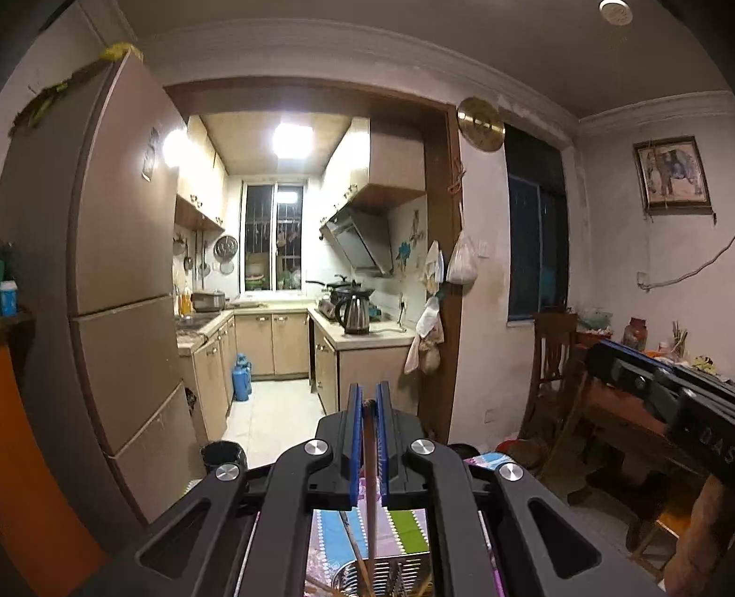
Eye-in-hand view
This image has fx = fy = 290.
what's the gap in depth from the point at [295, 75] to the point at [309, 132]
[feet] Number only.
3.4
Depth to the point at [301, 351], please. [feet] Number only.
9.6
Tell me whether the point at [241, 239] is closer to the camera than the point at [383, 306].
No.
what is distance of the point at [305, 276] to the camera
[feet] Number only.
11.4
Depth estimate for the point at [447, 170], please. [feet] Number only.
4.6
